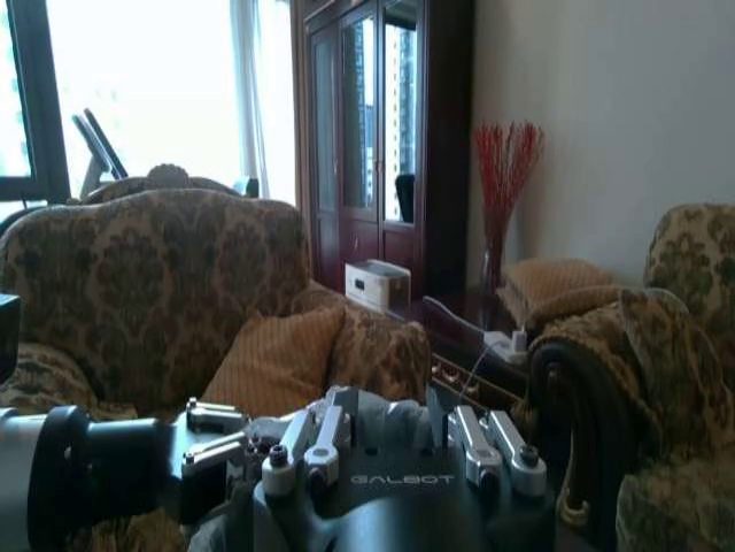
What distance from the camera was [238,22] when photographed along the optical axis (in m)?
3.191

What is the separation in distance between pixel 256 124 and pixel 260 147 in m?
0.151

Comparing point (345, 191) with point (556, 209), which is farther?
point (345, 191)

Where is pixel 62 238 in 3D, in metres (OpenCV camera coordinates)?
(-0.960, -0.107, 1.156)

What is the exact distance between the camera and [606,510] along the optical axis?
1099 mm

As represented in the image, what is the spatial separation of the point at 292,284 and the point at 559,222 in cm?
148.1

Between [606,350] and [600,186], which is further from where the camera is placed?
[600,186]

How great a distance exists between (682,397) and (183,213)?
1663 mm

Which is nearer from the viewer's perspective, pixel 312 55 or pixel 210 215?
pixel 210 215

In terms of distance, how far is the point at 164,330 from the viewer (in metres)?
1.289

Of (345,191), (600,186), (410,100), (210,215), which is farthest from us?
(345,191)

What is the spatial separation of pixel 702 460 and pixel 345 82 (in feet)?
9.064

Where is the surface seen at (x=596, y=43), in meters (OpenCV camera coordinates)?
(1.128, -0.903, 1.852)

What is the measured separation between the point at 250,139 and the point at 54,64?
4.519 feet

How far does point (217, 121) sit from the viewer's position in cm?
329.3

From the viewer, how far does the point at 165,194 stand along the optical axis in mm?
1347

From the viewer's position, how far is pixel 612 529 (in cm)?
108.2

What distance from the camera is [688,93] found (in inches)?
62.38

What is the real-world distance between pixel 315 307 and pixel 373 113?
1.580 metres

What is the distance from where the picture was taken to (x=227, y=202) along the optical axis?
145.4 centimetres

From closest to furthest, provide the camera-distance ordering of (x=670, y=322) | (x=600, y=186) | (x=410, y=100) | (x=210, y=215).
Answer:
(x=670, y=322), (x=210, y=215), (x=600, y=186), (x=410, y=100)

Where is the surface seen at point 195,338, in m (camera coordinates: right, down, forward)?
(-0.631, 0.146, 1.344)

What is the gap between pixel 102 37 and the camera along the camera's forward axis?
278.9 cm
